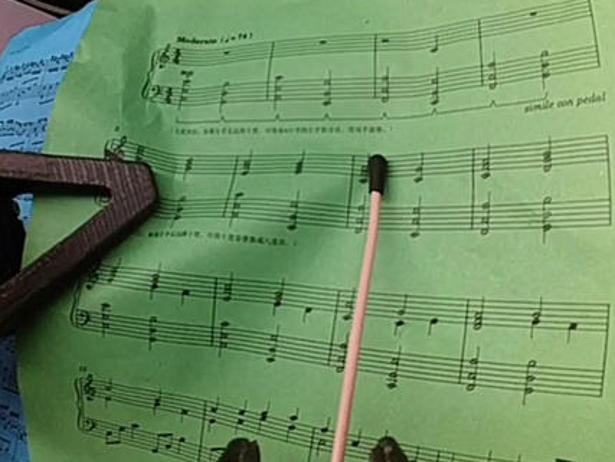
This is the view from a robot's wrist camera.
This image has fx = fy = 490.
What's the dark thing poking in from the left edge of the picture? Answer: It's a dark, angular V-shaped piece with a ridged surface, but I can't tell exactly what it is.
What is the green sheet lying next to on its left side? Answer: The green sheet is next to a blue sheet of printed music, partly overlapping it.
Give me the depth of the pink stick @ <357, 315>. Give it in mm. Answer: 136
Estimate the distance from the camera to the surface at <506, 367>. Give it in mm. Answer: 115
Depth to the surface at <244, 177>, please. Give it in mm. Answer: 155
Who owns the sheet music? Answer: I can't tell from the photo who owns it.
